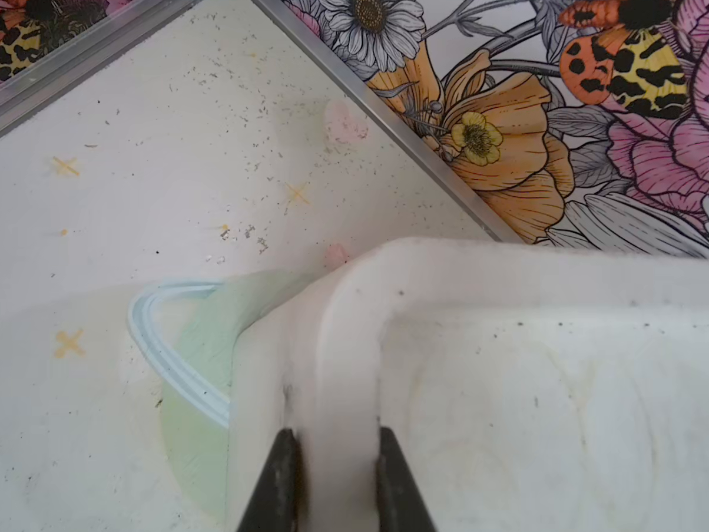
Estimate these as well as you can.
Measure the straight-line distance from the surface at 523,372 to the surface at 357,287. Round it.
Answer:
Roughly 8 centimetres.
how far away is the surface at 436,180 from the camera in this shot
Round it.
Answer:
Roughly 44 centimetres.
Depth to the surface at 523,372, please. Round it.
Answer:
Roughly 13 centimetres.
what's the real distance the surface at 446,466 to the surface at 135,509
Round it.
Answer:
Roughly 27 centimetres.
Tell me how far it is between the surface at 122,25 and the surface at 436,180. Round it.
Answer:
Roughly 36 centimetres.
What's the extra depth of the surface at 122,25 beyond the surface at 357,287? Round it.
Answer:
Roughly 28 centimetres.
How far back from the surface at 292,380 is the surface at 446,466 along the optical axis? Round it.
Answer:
Roughly 4 centimetres.
